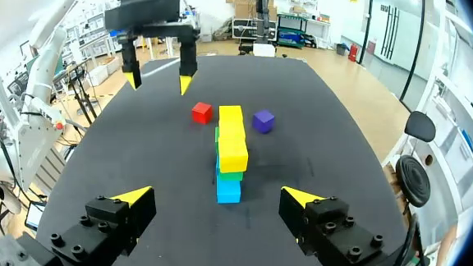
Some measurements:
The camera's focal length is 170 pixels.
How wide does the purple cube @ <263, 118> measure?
4.1 centimeters
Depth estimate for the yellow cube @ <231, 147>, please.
18.9 centimeters
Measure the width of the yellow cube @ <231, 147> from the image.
3.0 centimeters
